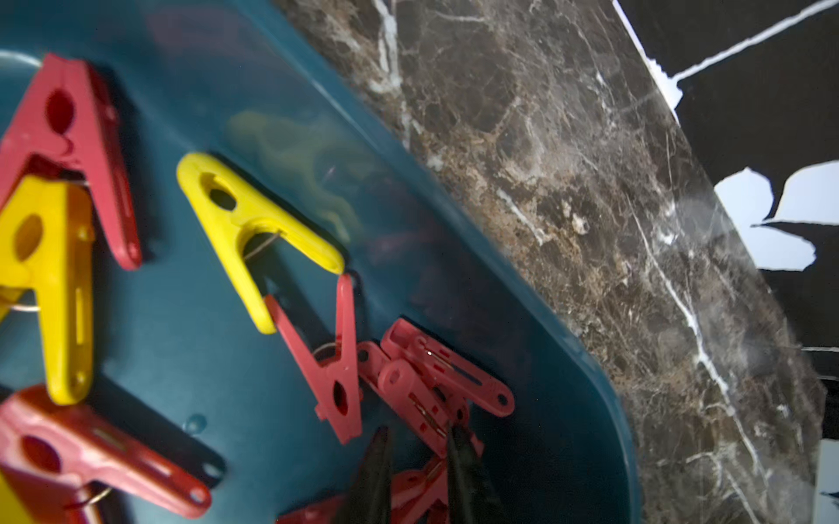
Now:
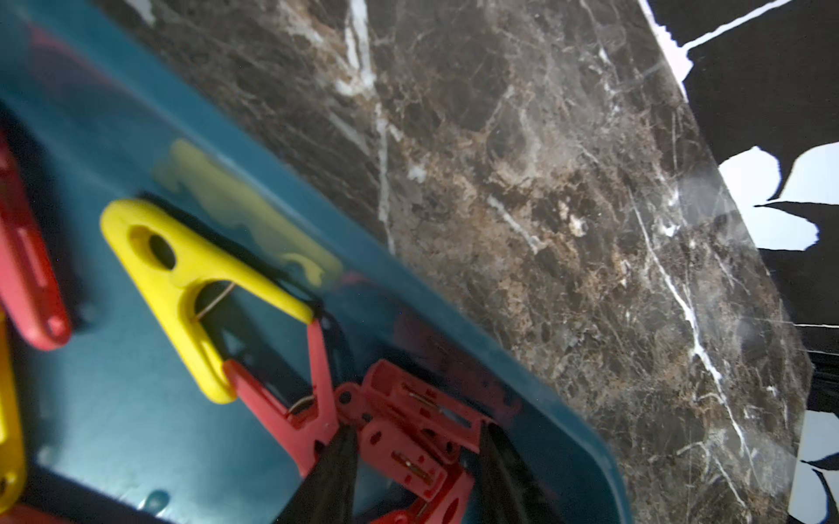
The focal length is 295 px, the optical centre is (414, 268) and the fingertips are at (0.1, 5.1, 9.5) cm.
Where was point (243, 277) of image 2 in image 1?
[288, 225]
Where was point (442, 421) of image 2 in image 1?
[455, 377]
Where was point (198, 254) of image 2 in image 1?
[254, 201]
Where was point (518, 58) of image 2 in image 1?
[524, 75]
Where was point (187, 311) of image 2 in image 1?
[240, 249]
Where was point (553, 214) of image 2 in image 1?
[557, 211]
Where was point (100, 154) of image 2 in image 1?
[182, 116]
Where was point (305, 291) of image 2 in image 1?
[337, 246]
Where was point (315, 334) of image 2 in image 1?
[345, 285]
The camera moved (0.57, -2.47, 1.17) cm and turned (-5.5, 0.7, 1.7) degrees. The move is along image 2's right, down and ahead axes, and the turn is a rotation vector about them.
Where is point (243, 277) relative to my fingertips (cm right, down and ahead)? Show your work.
Same point in image 1: (288, 225)
Lens distortion: small
Without the rotation = (288, 225) rotated by (5.5, -0.7, -1.7) degrees = (280, 199)
Parallax in y = 199 - 277 = -78 px
Pixels from centre = 199 - 268 = -69 px
Depth = (focal length * move down - pixels from centre * move ahead) / parallax = (295 * (-2.47) - (-69) * 1.17) / (-78) = (-728.65 - (-80.73)) / (-78) = -647.92 / (-78) = 8.3 cm
Right of the camera = (x - centre x) * depth / focal length = (243 - 414) * 8.3 / 295 = -4.8 cm
Down from the camera = (y - centre y) * depth / focal length = (277 - 268) * 8.3 / 295 = 0.3 cm
Offset = (right, down, depth) - fingertips = (-4.8, 0.3, 8.3) - (0.1, 5.1, 9.5) = (-4.9, -4.8, -1.2) cm
If I closed now, would that point be between the fingertips? no
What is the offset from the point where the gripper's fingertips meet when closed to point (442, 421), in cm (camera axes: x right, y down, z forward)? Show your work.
Same point in image 1: (455, 377)
Lens distortion: small
Without the rotation = (455, 377) rotated by (5.5, -0.7, -1.7) degrees = (453, 345)
Parallax in y = 345 - 421 = -76 px
Pixels from centre = 345 - 268 = 77 px
Depth = (focal length * move down - pixels from centre * move ahead) / parallax = (295 * (-2.47) - 77 * 1.17) / (-76) = (-728.65 - 90.09) / (-76) = -818.74 / (-76) = 10.8 cm
Right of the camera ≈ 1.0 cm
Down from the camera ≈ 5.2 cm
Offset = (right, down, depth) - fingertips = (1.0, 5.2, 10.8) - (0.1, 5.1, 9.5) = (0.9, 0.1, 1.3) cm
If I closed now, would that point be between the fingertips? maybe
